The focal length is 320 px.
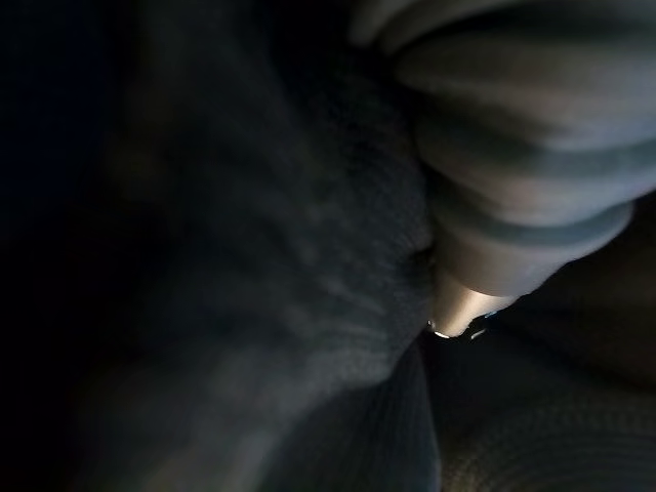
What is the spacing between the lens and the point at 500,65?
0.075 m

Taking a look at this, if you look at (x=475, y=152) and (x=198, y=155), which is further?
(x=475, y=152)

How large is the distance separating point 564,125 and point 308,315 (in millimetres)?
79

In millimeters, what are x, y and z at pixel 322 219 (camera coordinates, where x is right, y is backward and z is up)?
(-2, -69, 9)

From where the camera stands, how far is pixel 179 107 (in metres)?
0.053

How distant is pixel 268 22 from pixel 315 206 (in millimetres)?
33

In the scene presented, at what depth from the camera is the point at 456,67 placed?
0.197 ft

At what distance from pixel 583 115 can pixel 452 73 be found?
0.041 metres

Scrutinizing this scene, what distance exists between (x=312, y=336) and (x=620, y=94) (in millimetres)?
86

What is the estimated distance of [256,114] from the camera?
0.193ft

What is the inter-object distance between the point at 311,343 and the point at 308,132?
44 mm

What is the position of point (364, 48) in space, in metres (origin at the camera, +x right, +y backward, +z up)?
(0.007, -0.066, 0.044)

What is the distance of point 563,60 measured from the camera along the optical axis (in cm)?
6.8

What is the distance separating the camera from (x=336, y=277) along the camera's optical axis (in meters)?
0.071

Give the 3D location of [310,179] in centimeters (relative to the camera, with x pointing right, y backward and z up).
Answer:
(-0.5, -6.7, 1.7)

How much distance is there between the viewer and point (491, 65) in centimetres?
7.3

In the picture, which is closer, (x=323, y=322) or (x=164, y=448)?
(x=164, y=448)

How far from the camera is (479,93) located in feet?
0.206

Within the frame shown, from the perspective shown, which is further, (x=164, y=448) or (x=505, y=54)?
(x=505, y=54)

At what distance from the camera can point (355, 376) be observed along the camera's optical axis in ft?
0.228
